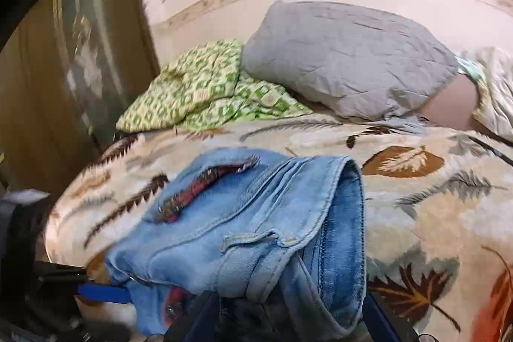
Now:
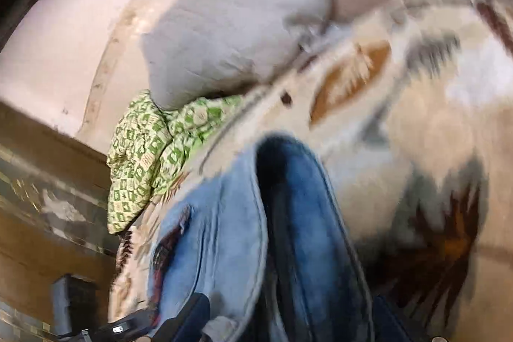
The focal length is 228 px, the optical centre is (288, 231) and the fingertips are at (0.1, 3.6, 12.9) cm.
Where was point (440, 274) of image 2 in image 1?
[408, 307]
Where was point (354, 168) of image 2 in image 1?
[388, 217]
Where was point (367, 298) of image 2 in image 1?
[364, 288]
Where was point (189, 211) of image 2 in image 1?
[255, 162]
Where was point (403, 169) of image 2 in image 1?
[415, 238]
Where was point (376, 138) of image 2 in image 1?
[408, 210]
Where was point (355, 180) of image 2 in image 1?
[386, 223]
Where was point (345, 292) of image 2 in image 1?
[351, 277]
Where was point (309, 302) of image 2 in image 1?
[324, 269]
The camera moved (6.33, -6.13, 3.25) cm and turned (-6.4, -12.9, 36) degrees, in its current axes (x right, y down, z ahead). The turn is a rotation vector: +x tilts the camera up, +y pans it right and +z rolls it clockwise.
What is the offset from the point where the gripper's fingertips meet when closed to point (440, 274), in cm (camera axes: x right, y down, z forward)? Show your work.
In image 1: (408, 307)
Lens distortion: too large to triangulate
Depth ≈ 11.3 cm
Right of the camera ≈ 9.1 cm
Down from the camera ≈ 2.6 cm
From the fingertips = (right, down, depth) - fingertips = (9.1, 2.6, 11.3) - (0.1, 3.6, 12.9) = (9.0, -1.0, -1.6) cm
Between the fingers? no
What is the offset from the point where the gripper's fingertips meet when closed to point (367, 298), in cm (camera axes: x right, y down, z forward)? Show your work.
In image 1: (364, 288)
Lens distortion: small
Without the rotation = (364, 288) rotated by (6.4, 12.9, -36) degrees = (437, 190)
Disparity in y = 190 - 298 = -108 px
Pixels from centre = 190 - 231 = -41 px
Depth = (focal length × move down - pixels from centre × move ahead) / disparity = (228 × (-6.13) - (-41) × 3.25) / (-108) = (-1397.64 - (-133.25)) / (-108) = -1264.39 / (-108) = 11.7 cm
Right of the camera ≈ 4.4 cm
Down from the camera ≈ 3.7 cm
From the fingertips = (right, down, depth) - fingertips = (4.4, 3.7, 11.7) - (0.1, 3.6, 12.9) = (4.3, 0.1, -1.2) cm
Between the fingers? maybe
